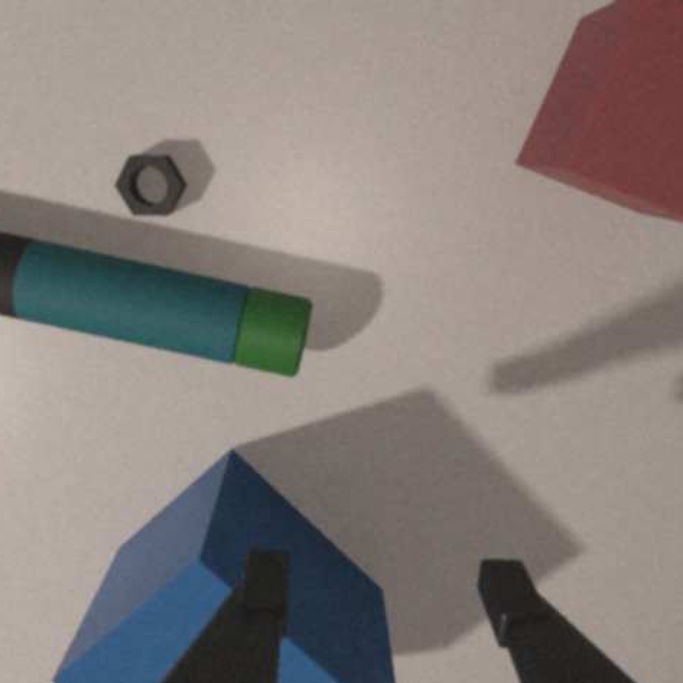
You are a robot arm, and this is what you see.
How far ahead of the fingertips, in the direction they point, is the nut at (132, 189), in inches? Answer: 1.8 in.
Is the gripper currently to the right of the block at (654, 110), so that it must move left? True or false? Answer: False.
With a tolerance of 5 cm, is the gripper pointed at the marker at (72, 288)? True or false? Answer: False.
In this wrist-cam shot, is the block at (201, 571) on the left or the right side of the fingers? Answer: Left.
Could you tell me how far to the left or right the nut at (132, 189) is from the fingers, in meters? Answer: Left 0.053 m.
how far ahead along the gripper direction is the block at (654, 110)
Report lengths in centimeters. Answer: 1.8 cm.
